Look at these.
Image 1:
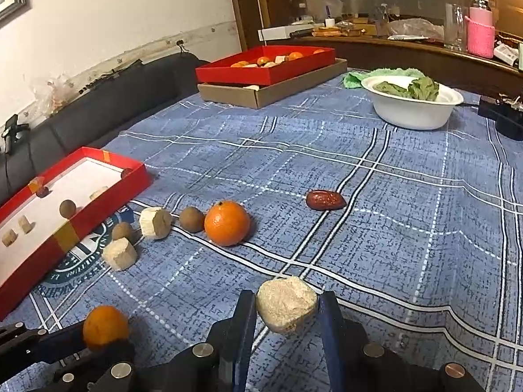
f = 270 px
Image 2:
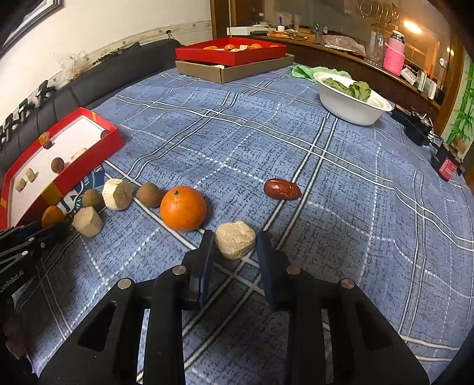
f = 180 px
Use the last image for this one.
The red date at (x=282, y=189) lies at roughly 146 millimetres from the camera.
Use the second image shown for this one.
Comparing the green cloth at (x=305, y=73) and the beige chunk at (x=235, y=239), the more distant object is the green cloth.
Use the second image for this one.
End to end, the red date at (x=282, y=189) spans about 32 millimetres.
